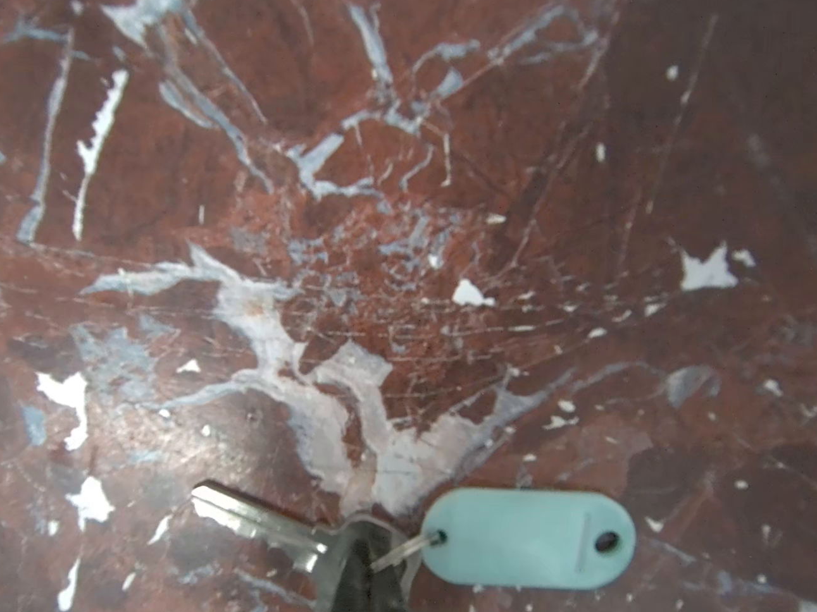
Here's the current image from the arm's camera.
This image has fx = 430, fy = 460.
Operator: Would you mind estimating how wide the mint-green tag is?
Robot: 2.2cm.
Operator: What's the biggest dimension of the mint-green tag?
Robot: 4.5cm.
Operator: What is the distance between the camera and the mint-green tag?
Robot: 9.8cm.
